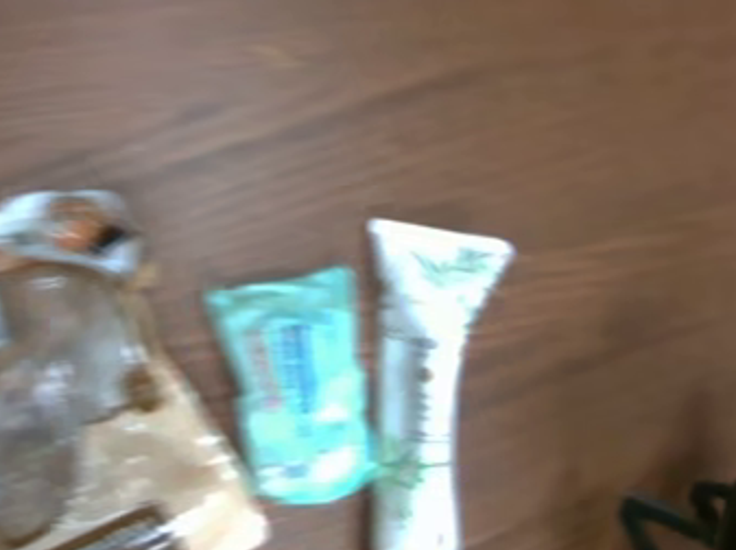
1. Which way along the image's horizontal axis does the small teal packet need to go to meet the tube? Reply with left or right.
Right.
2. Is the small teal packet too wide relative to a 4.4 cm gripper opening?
Yes.
